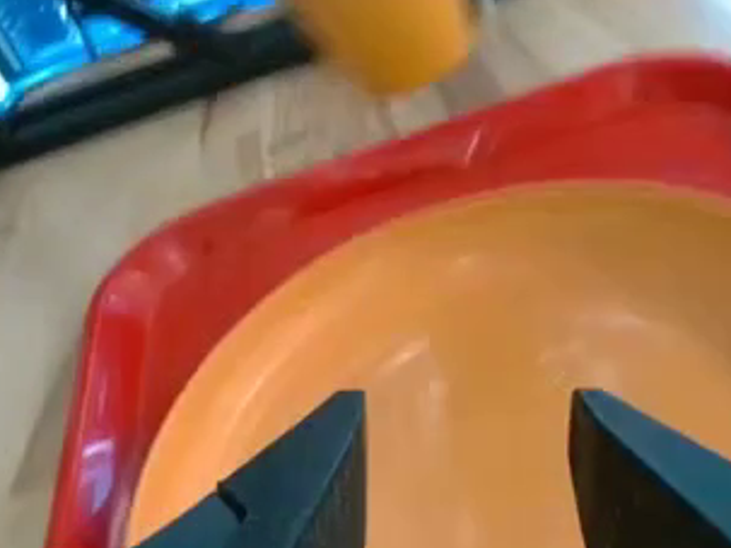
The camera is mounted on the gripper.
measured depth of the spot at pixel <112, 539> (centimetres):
29.6
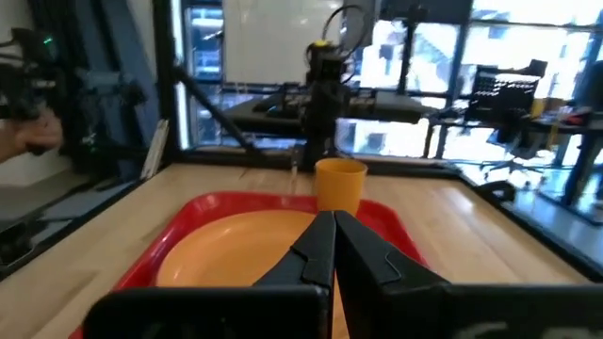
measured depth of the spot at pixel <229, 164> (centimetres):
76.9
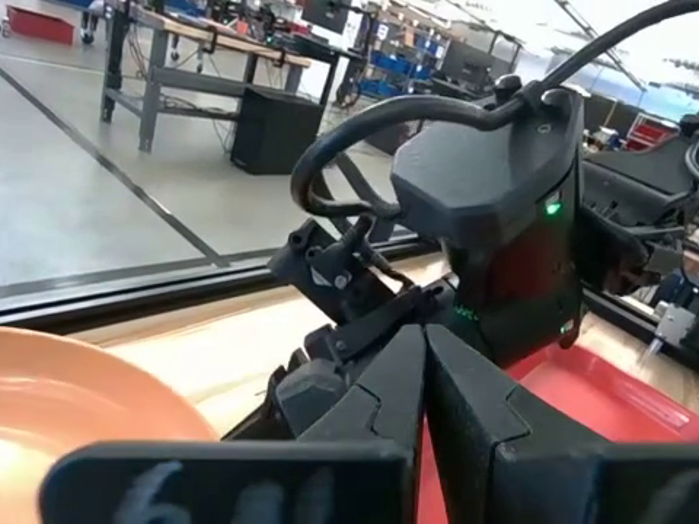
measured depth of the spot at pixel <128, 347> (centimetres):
33.3
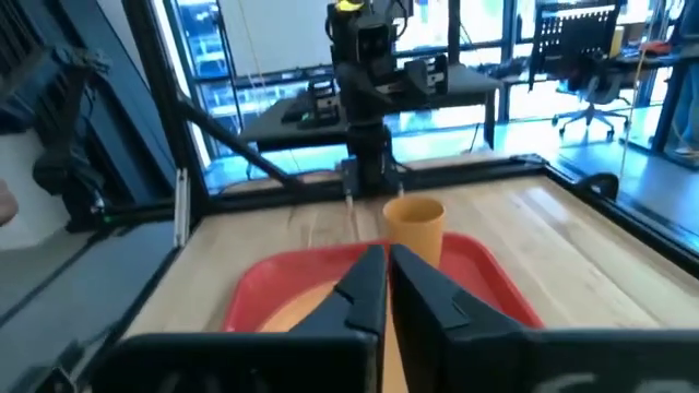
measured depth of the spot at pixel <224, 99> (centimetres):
322.2
